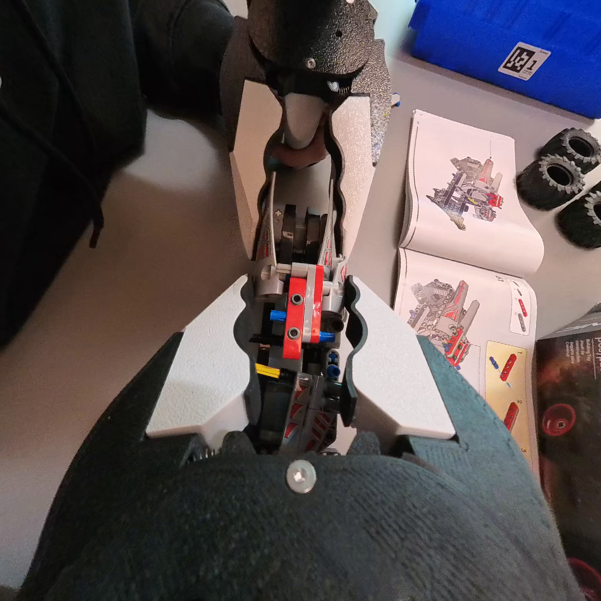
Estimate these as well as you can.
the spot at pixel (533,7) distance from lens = 26.5 cm
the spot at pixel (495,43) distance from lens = 30.0 cm
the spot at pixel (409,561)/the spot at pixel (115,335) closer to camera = the spot at pixel (409,561)
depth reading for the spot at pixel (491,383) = 21.1 cm
